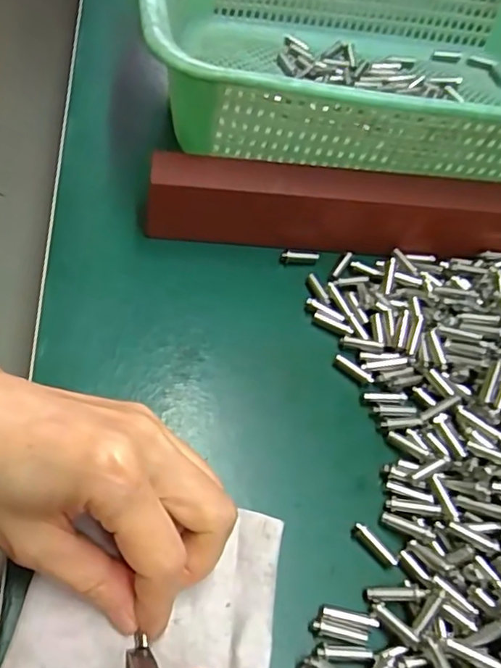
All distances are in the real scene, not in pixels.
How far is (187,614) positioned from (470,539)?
11.5 centimetres

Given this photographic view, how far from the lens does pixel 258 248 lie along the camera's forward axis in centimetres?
32.7

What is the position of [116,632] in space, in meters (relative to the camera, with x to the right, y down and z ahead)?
(-0.050, 0.111, 0.188)

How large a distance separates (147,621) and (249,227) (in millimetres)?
211

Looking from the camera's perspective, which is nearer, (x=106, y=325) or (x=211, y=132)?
(x=106, y=325)

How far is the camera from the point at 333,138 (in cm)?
31.8

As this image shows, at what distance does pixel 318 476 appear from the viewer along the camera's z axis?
25.5 centimetres

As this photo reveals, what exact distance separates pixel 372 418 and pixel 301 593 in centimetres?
9.1

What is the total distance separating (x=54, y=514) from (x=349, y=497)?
0.134 m

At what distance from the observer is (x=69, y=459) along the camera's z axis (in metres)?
0.160

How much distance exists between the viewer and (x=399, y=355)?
291mm

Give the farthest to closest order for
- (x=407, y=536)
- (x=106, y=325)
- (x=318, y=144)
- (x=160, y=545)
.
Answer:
(x=318, y=144), (x=106, y=325), (x=407, y=536), (x=160, y=545)

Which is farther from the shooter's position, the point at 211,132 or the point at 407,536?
the point at 211,132

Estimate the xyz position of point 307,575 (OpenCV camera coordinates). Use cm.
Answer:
(2.1, 10.1, 22.4)

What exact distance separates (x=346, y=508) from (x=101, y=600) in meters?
0.114

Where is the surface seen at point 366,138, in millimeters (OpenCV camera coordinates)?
(57, -100, 320)

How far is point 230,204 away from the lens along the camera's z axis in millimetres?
302

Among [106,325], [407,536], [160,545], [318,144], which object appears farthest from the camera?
[318,144]

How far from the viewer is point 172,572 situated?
6.64 inches

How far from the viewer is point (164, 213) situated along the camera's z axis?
302 millimetres

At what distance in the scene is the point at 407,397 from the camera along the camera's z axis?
28.2 cm

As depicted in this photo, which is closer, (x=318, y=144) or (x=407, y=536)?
(x=407, y=536)

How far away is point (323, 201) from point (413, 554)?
17.9cm
